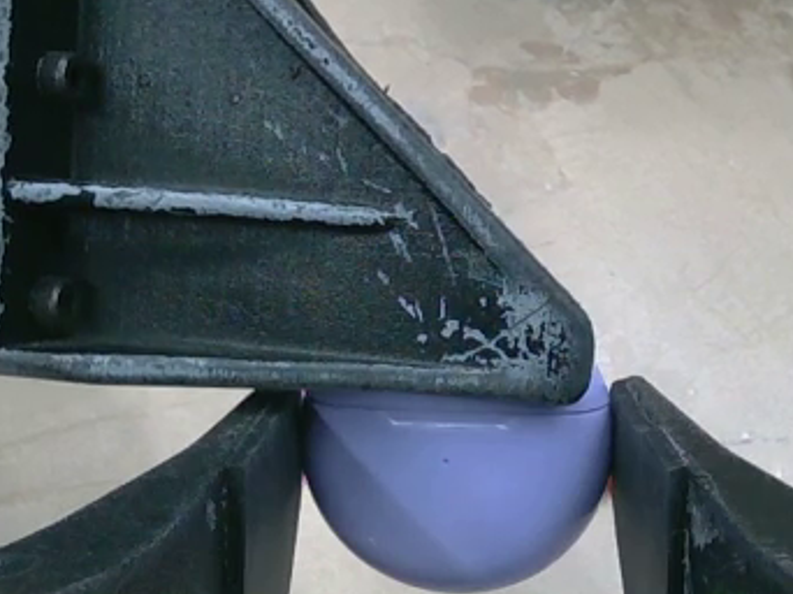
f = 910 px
<question>From the camera, how far is the round lavender charging case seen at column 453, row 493? Use millimeters.</question>
<answer>The depth at the round lavender charging case is 134 millimeters.</answer>
